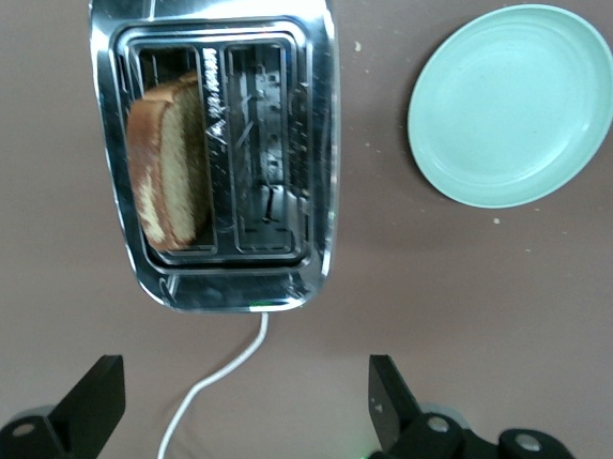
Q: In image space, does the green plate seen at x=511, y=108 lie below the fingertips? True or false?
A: False.
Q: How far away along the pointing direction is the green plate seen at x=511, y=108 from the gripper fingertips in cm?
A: Around 27 centimeters forward.
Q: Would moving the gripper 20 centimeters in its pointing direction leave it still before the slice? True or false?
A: False.
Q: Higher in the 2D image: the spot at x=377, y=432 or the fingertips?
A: The fingertips are higher in the 2D image.
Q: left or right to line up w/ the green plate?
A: Right, as far as I can tell.
